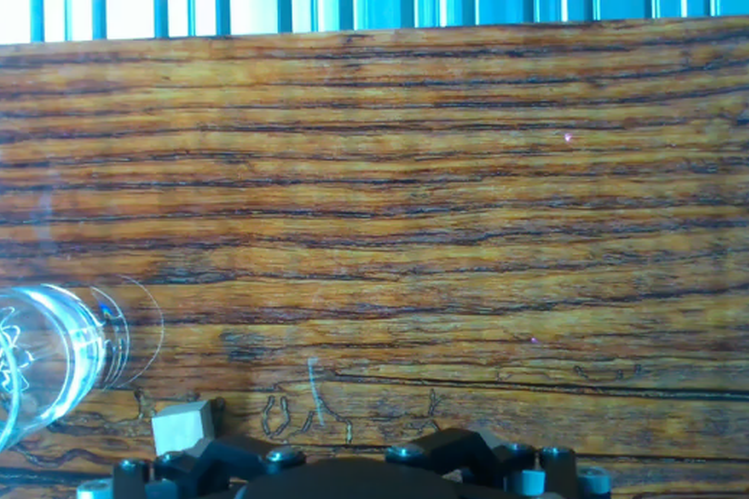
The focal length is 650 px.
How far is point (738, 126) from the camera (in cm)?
41.2
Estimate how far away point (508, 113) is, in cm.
41.4
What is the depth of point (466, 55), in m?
0.415
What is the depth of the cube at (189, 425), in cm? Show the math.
Physical size ≈ 3.4 cm
Edge pixels: (153, 432), (211, 421)
Apparent size = √((211 - 153)² + (432 - 421)²) = 59 px
Distance from the camera = focal length · physical size / apparent size = 650 · 3.4 / 59 = 37.5 cm
